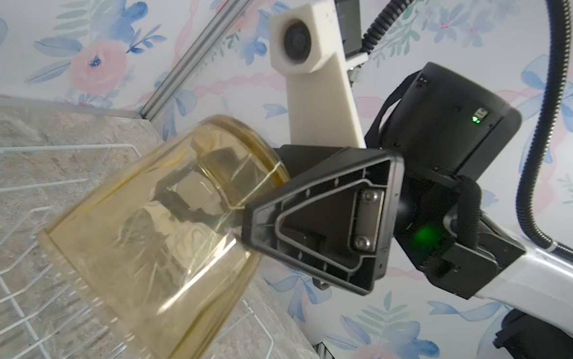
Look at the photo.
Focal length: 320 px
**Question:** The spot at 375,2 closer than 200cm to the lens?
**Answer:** yes

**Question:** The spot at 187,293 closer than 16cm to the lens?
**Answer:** yes

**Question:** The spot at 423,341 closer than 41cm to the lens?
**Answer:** no

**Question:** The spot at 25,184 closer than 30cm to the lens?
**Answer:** no

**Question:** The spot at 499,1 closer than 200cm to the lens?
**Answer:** yes

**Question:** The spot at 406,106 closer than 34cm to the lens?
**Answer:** yes

